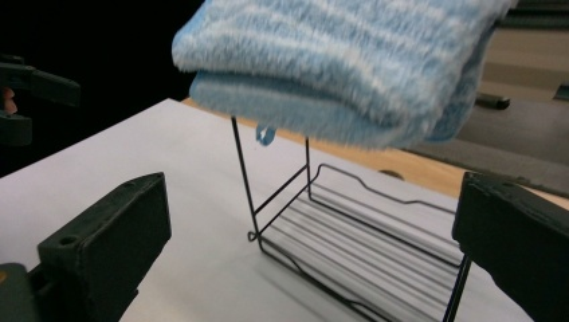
Prompt: Taking depth into account, what's the distance between pixel <99, 269> and pixel <446, 295>? Roughly is fine.
Response: 33cm

Prompt: What's the additional depth of pixel <222, 189> compared with pixel <204, 291>? Roughly is fine.
Response: 13cm

Prompt: What's nearer the camera in this picture, pixel <99, 269> or pixel <446, 295>?
Response: pixel <99, 269>

Prompt: please estimate depth for pixel <43, 83>
Roughly is fine.
Response: 28cm

Prompt: camera distance: pixel <124, 293> less than pixel <542, 150>? Reply YES or NO.
Response: YES

